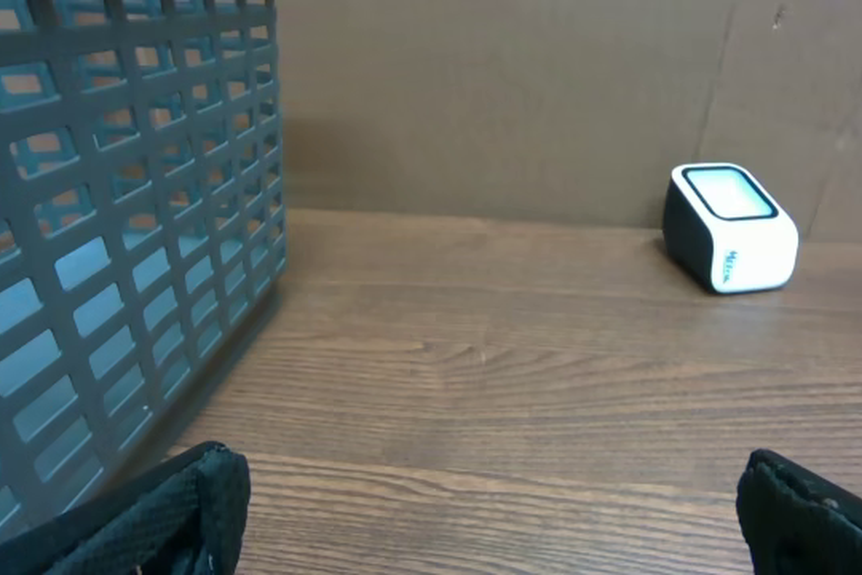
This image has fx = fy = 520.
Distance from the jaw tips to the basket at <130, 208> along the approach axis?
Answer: 15.3 centimetres.
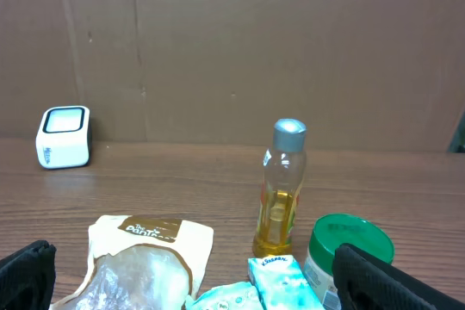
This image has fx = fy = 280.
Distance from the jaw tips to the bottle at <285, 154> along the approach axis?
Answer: 18.0 centimetres.
